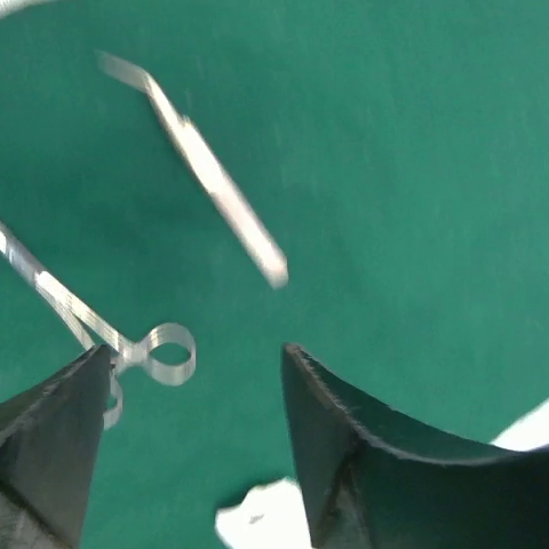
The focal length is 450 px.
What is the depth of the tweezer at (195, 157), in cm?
18.9
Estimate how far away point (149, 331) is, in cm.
20.6
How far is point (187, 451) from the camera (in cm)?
24.5
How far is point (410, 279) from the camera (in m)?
0.23
